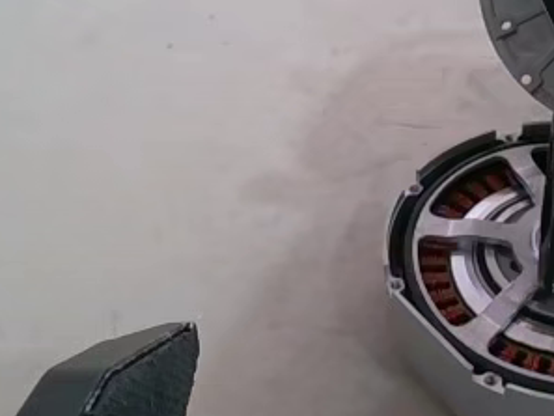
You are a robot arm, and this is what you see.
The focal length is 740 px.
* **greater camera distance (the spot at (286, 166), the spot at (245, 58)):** The spot at (245, 58)
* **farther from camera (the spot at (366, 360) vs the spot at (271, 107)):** The spot at (271, 107)
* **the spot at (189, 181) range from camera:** 21.8cm
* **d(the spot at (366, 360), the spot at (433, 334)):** 3.7cm
